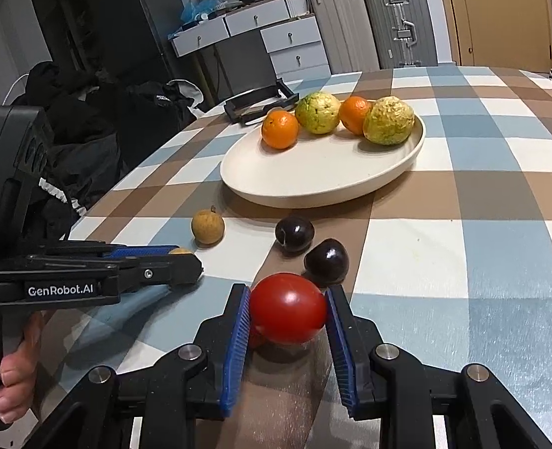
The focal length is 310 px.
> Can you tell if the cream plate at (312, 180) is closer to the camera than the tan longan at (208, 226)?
No.
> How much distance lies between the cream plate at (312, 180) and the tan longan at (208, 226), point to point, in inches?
4.1 in.
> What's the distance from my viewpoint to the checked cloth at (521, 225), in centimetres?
16.2 cm.
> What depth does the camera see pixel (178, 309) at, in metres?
0.206 m.
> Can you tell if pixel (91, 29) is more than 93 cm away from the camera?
Yes.
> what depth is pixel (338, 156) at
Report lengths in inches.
11.8 in.
